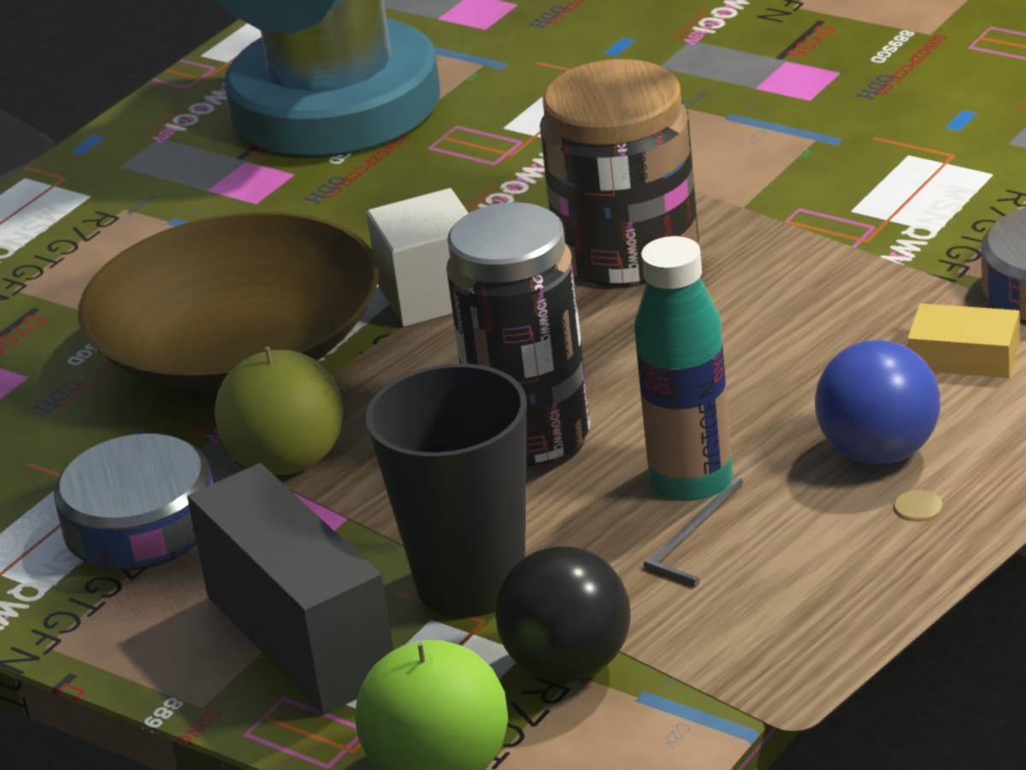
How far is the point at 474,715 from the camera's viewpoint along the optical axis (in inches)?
53.91

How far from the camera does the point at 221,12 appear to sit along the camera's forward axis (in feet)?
12.092

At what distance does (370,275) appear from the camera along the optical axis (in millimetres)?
1729

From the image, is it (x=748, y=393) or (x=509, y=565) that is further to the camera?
(x=748, y=393)

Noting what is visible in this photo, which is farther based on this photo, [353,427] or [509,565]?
[353,427]

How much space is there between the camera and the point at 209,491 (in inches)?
59.55

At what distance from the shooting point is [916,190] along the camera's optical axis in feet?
5.961

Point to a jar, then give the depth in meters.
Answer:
(522, 316), 1.556 meters

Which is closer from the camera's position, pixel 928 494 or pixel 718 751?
pixel 718 751

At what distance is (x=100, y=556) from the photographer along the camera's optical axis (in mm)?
1571

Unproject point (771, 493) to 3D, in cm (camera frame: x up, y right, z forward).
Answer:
(-5.8, 13.8, 157.2)

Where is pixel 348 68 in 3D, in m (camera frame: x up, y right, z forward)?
(0.207, -0.108, 1.929)

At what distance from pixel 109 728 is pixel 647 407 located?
0.326 metres

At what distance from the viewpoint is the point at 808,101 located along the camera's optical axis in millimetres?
1925

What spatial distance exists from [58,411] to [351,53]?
353 mm

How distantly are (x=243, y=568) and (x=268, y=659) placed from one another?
2.10 inches

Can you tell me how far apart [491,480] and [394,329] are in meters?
0.306

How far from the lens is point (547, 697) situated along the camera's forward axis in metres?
1.452
